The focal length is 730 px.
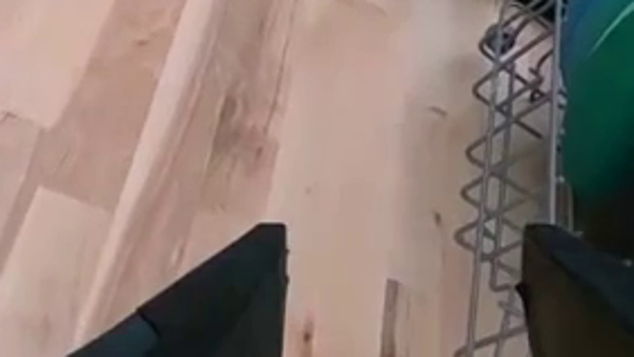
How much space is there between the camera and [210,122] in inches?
18.30

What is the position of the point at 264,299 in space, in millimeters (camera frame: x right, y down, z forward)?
(-6, 14, 86)

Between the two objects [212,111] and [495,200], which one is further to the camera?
[495,200]

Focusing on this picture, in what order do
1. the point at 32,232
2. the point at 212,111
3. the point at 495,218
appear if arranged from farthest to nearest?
the point at 495,218
the point at 212,111
the point at 32,232

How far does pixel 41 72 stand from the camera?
1.390ft

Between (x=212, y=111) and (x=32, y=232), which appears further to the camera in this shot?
(x=212, y=111)

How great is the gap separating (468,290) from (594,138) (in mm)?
135

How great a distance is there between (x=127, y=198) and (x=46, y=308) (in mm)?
75

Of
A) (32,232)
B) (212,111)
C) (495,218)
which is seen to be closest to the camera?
(32,232)

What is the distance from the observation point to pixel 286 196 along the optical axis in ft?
1.540

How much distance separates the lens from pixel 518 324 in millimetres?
512

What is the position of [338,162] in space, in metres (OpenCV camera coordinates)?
(0.015, -0.011, 0.500)

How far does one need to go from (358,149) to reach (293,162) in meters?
0.056

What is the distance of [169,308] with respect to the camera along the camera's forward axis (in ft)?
0.248

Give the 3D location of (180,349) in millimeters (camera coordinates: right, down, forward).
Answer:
(-12, 15, 67)

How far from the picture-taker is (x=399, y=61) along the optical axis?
57.2 centimetres

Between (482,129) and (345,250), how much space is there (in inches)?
7.18

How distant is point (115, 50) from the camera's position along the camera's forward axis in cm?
45.4

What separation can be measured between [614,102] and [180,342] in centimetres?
45.7

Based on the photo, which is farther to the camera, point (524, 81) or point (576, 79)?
point (524, 81)

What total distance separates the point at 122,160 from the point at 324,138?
143mm

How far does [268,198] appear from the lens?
463mm

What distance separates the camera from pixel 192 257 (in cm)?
42.2
